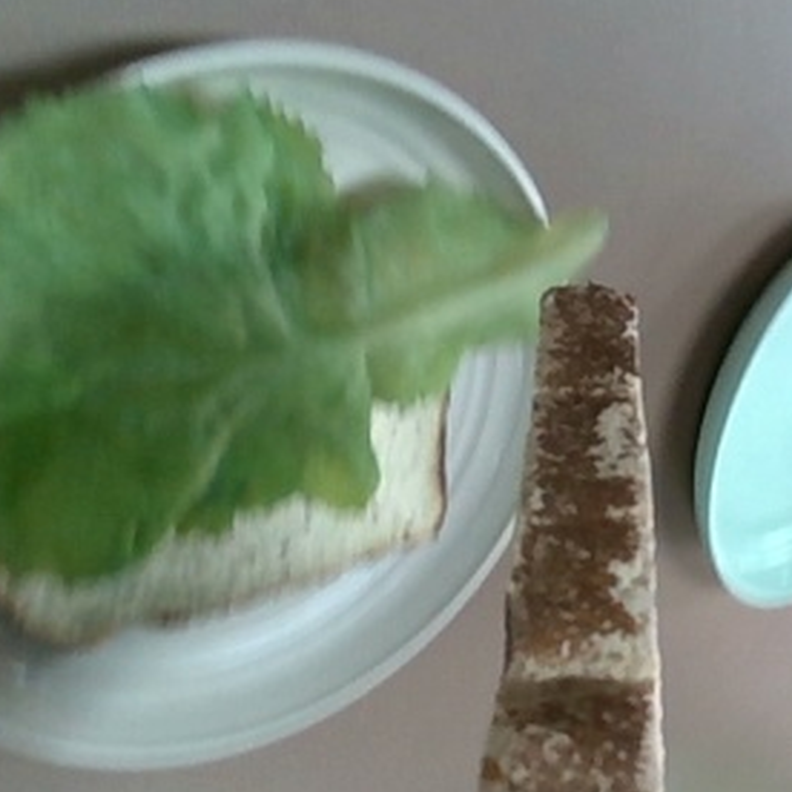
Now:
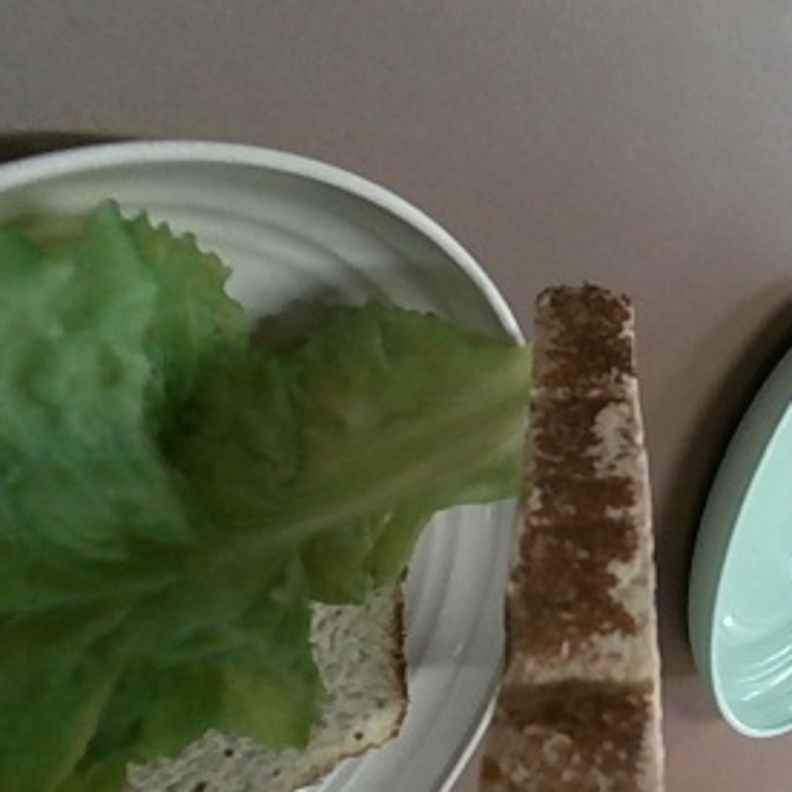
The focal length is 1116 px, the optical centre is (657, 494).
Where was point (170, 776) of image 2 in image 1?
[264, 530]
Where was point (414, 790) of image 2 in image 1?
[449, 583]
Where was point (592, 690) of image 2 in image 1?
moved
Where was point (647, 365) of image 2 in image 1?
[663, 261]
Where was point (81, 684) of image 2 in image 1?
[210, 430]
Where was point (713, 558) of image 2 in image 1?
[715, 433]
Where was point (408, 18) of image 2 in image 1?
out of view
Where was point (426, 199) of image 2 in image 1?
[479, 106]
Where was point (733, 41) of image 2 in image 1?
out of view
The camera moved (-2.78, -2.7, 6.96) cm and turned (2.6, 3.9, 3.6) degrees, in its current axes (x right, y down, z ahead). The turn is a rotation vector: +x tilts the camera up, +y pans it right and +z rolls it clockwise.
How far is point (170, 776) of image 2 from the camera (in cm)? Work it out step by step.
In image 1: (264, 530)
Lens distortion: small
With the camera's turn undone = (264, 530) rotated by (-2.6, -3.9, -3.6) degrees = (180, 610)
Shift in y = 610 - 776 = -166 px
Pixels from centre = 610 - 494 = 116 px
Depth = (focal length · move down - pixels from centre · move ahead) / shift = (1116 · (-2.7) - 116 · 6.96) / (-166) = (-3013.2 - 807.36) / (-166) = -3820.56 / (-166) = 23.0 cm
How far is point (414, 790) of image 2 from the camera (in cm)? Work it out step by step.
In image 1: (449, 583)
Lens distortion: small
With the camera's turn undone = (449, 583) rotated by (-2.6, -3.9, -3.6) degrees = (376, 651)
Shift in y = 651 - 790 = -139 px
Pixels from centre = 651 - 494 = 157 px
Depth = (focal length · move down - pixels from centre · move ahead) / shift = (1116 · (-2.7) - 157 · 6.96) / (-139) = (-3013.2 - 1092.72) / (-139) = -4105.92 / (-139) = 29.5 cm
